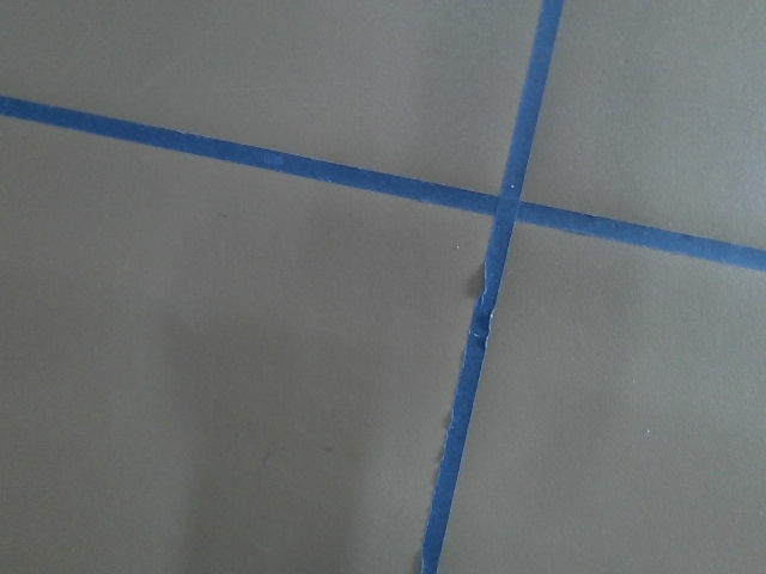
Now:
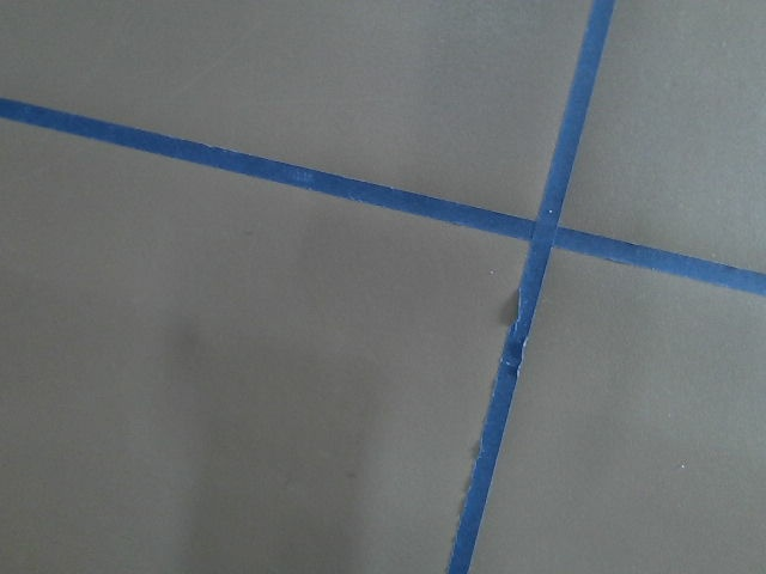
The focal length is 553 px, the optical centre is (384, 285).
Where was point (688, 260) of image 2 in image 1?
[647, 229]
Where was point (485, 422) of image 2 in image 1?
[455, 393]
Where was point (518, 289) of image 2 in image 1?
[484, 263]
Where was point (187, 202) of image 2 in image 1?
[162, 188]
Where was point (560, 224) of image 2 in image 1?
[522, 198]
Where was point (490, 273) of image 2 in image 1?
[456, 247]
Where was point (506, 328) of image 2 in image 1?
[473, 300]
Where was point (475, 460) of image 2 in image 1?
[447, 430]
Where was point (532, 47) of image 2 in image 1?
[489, 29]
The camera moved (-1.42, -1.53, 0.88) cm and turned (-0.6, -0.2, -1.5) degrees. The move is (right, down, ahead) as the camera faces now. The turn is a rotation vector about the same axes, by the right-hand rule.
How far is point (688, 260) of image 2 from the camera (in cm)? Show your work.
Match in image 1: (647, 229)
Lens distortion: small
Corrected for the turn = (647, 229) rotated by (0.6, 0.2, 1.5) degrees = (651, 230)
Shift in x = 651 - 688 = -37 px
Pixels from centre = 651 - 384 = 267 px
Depth = (focal length · move right - pixels from centre · move ahead) / shift = (553 · (-1.42) - 267 · 0.88) / (-37) = (-785.26 - 234.96) / (-37) = -1020.22 / (-37) = 27.6 cm
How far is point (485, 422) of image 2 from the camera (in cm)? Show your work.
Match in image 1: (455, 393)
Lens distortion: small
Corrected for the turn = (455, 393) rotated by (0.6, 0.2, 1.5) degrees = (454, 389)
Shift in y = 389 - 422 = -33 px
Pixels from centre = 389 - 285 = 104 px
Depth = (focal length · move down - pixels from centre · move ahead) / shift = (553 · (-1.53) - 104 · 0.88) / (-33) = (-846.09 - 91.52) / (-33) = -937.61 / (-33) = 28.4 cm
